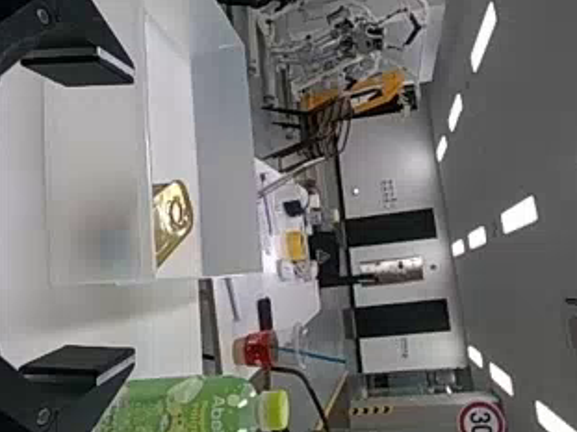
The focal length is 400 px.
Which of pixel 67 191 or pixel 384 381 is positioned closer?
pixel 67 191

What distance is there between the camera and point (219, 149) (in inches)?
22.98

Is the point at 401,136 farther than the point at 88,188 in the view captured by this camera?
Yes

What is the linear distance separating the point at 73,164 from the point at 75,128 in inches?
1.10

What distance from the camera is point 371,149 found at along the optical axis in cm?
750.4

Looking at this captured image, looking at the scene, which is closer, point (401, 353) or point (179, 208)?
point (179, 208)

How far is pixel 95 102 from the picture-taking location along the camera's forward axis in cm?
32.2

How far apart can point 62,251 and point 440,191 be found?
7.622 metres

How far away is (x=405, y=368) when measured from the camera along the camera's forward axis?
23.578 feet

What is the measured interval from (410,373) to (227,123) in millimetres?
7660

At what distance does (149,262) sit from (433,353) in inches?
308.77

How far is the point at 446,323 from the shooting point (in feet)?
23.650

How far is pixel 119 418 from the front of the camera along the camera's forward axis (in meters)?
0.325

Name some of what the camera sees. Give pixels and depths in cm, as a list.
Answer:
- bin [97,178]: 31.6 cm

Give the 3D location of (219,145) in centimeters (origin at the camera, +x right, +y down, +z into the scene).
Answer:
(-9.7, -10.1, 58.4)

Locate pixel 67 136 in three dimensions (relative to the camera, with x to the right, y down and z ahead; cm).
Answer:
(-17.1, -6.2, 32.7)

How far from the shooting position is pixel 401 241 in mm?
7305

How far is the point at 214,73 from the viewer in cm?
59.7
